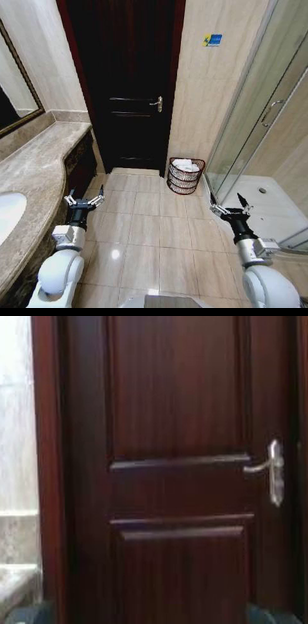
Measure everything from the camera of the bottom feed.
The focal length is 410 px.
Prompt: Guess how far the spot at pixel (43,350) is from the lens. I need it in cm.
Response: 116.1 centimetres

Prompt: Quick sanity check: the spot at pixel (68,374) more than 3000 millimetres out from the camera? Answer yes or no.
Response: no

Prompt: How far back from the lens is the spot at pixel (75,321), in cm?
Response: 127.1 centimetres

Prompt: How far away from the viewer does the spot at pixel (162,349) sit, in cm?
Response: 125.9 centimetres

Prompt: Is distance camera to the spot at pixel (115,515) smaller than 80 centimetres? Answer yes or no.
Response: no

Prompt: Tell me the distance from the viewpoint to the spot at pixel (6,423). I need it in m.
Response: 1.181 metres

